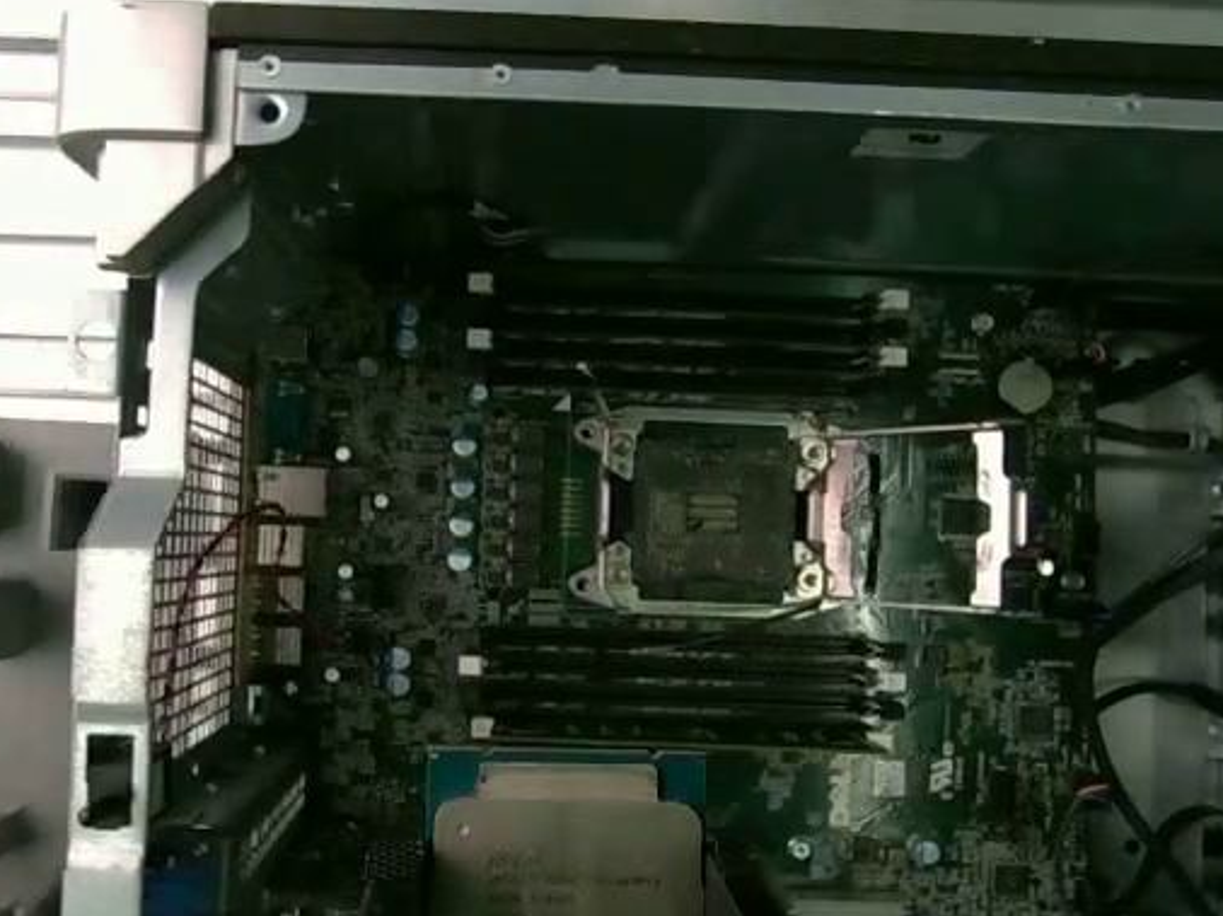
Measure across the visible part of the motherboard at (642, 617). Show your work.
Actual size ≈ 30.1 cm
Edge pixels: (255, 603), (1079, 633)
Size in the image = √((1079 − 255)² + (633 − 603)²) = 825 px
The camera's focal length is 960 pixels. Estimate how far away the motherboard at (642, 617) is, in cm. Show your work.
Depth = focal length × actual size / size in the image = 960 × 30.1 / 825 = 35.0 cm
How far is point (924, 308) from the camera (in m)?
0.357
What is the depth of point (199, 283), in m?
0.220
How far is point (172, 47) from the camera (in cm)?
20.6
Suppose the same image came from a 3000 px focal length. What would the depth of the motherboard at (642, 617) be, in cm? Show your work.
Depth = focal length × actual size / size in the image = 3000 × 30.1 / 825 = 109.5 cm
